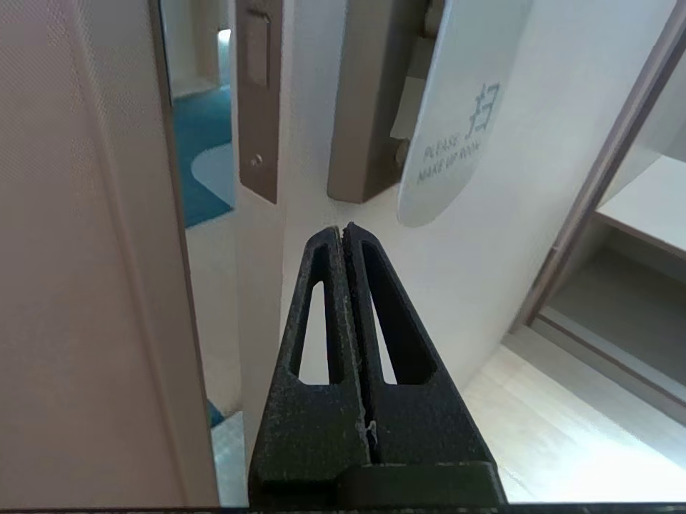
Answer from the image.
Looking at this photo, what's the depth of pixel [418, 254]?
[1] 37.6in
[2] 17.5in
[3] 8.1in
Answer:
2
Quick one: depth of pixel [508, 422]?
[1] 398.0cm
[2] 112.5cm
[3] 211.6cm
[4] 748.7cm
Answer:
2
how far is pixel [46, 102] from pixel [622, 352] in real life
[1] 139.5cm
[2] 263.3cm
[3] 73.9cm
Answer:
1
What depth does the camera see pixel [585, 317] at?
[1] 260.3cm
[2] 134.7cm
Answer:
2
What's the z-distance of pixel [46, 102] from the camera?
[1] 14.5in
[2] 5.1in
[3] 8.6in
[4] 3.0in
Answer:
3
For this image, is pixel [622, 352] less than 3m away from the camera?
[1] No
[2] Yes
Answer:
2
